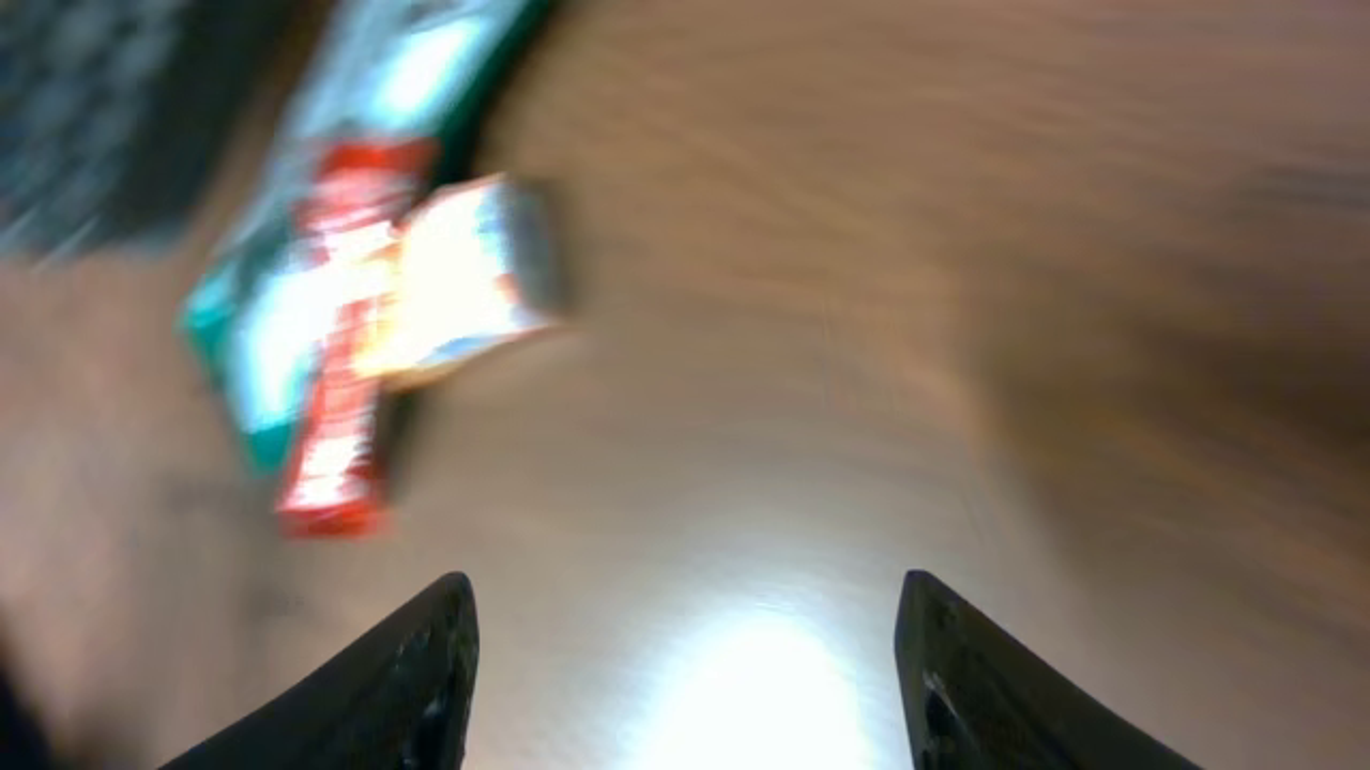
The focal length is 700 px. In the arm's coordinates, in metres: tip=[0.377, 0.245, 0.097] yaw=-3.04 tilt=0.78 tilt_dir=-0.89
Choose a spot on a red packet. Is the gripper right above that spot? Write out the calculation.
Red packet: at (330, 503)
Going straight down, the gripper lands at: (870, 581)
Error right in the image ≈ -0.193 m
Error up in the image ≈ 0.021 m
Image right, in the arm's axes = (cos(yaw), sin(yaw)) = (cos(-3.04), sin(-3.04)) = (-0.995, -0.101)
Image up, in the arm's axes = (-sin(yaw), cos(yaw)) = (0.101, -0.995)
Move = error right · image right + error up · image up = -0.193 · (-0.995, -0.101) + 0.021 · (0.101, -0.995) = (0.194, -0.001) m
Goal = tip + move = (0.377, 0.245) + (0.194, -0.001) = (0.571, 0.244) m
Distance to move = √(0.194² + (-0.001)²) = 0.194 m
Lined up (within 0.02 m)? 0.194 ≥ 0.02, so no
